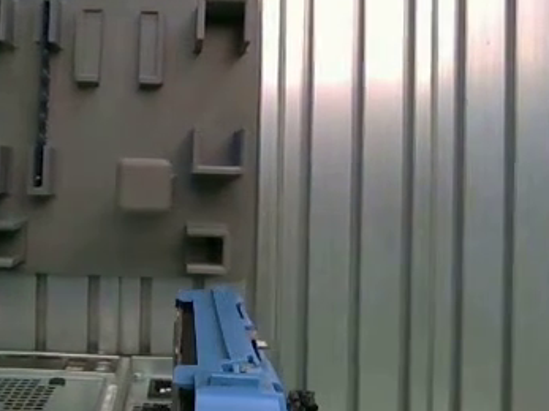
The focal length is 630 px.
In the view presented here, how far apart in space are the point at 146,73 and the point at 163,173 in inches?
5.84

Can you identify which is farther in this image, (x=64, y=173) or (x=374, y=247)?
(x=374, y=247)

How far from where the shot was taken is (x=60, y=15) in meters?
0.434

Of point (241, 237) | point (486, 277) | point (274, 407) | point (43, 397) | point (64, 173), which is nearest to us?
point (274, 407)

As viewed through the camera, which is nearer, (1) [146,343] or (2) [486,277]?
(1) [146,343]

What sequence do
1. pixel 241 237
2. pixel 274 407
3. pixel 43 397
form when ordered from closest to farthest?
pixel 274 407, pixel 43 397, pixel 241 237

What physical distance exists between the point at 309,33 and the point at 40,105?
0.692ft

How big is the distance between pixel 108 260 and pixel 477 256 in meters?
0.282

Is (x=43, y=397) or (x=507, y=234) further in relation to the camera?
(x=507, y=234)

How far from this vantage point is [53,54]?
44.0 cm

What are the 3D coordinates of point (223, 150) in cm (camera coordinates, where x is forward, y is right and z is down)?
(46.3, -3.8, -4.1)

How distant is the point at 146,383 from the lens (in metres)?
0.434

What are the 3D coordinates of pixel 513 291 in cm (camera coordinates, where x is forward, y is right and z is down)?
(51.4, 18.1, 6.5)

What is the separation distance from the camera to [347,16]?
48.7 cm

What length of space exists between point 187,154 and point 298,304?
14.2 cm

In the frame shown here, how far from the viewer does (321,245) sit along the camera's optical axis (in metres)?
0.489

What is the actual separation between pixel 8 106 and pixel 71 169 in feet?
0.219

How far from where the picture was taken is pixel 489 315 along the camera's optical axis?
512 mm

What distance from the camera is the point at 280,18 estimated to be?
480 mm

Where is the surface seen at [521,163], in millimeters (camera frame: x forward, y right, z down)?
(511, 188, -33)

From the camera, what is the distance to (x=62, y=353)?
1.485 ft

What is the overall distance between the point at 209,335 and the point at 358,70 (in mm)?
346

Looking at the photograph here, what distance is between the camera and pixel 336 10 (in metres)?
0.485
